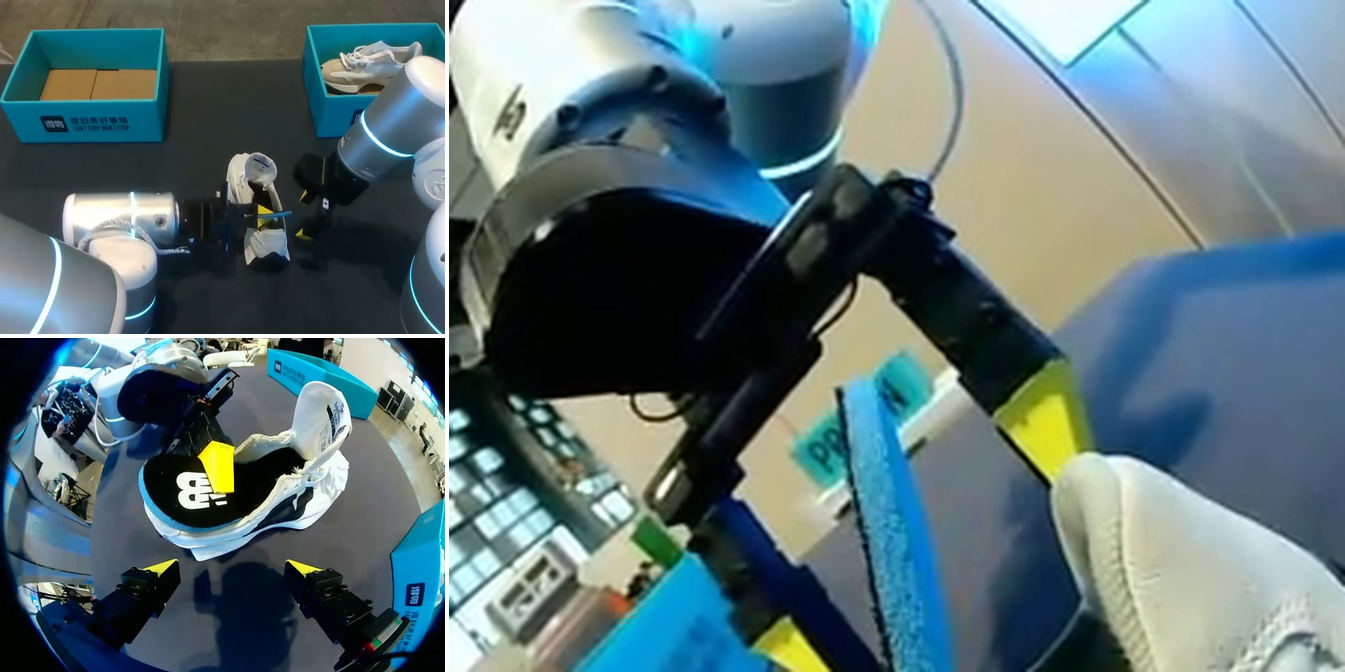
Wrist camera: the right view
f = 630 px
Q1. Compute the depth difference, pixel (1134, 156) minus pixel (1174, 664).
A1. Approx. 6.3 ft

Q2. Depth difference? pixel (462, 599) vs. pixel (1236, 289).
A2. Approx. 15.1 ft

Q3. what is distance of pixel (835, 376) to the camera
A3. Approx. 7.6 ft

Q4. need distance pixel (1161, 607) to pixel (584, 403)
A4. Approx. 9.2 ft

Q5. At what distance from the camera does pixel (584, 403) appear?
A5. Approx. 8.2 ft

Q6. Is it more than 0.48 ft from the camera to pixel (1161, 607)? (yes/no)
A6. No

